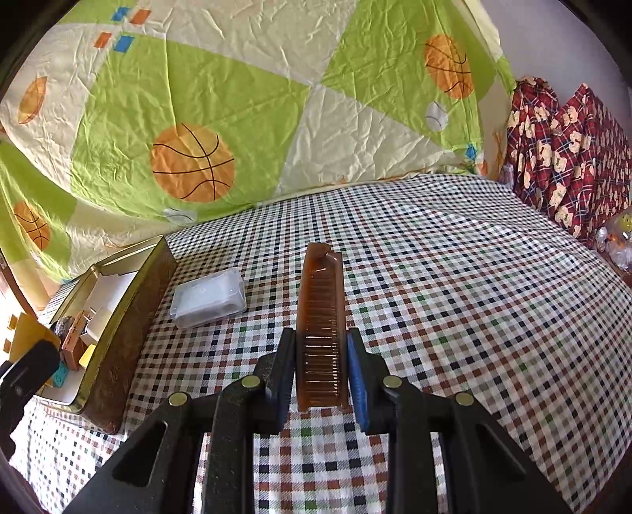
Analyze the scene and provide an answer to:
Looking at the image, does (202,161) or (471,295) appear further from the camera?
(202,161)

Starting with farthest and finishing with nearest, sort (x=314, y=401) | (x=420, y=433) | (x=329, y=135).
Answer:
1. (x=329, y=135)
2. (x=314, y=401)
3. (x=420, y=433)

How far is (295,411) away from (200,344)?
113 millimetres

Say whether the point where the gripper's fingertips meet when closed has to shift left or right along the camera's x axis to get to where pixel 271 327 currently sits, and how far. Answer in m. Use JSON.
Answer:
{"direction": "left", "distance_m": 0.042}

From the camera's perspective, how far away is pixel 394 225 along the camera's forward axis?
32.1 cm

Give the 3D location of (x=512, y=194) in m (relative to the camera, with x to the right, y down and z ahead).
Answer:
(0.398, -0.160, 0.362)

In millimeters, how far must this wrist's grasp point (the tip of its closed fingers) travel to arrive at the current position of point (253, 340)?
92

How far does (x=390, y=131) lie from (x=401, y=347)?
1.319 feet

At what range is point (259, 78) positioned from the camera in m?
0.298

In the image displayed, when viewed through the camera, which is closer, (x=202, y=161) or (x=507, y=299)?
(x=507, y=299)

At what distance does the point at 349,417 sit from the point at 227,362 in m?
0.108

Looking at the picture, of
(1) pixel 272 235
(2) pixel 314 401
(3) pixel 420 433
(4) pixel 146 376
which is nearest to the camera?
(3) pixel 420 433

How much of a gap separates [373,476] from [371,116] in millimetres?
490

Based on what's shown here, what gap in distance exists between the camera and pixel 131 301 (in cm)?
20.3

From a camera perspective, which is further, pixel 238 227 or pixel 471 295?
pixel 238 227

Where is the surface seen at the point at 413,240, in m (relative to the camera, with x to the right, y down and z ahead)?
(0.117, -0.039, 0.283)

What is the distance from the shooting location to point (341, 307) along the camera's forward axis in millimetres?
125

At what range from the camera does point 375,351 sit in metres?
0.171

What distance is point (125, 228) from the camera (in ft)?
1.304

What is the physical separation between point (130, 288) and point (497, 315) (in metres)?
0.365

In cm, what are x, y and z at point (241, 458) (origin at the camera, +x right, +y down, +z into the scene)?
(-1.9, 4.7, 4.5)

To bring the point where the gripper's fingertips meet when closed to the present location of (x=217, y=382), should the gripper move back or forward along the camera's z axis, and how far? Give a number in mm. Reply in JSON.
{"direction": "forward", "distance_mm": 36}

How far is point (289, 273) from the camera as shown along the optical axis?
27.0cm

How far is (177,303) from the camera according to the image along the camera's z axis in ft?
0.705

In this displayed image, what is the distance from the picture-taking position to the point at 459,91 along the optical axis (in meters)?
0.346

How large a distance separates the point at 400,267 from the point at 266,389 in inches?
8.02

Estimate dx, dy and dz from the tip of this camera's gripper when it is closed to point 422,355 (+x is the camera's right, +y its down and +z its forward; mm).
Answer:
(75, 24, 30)
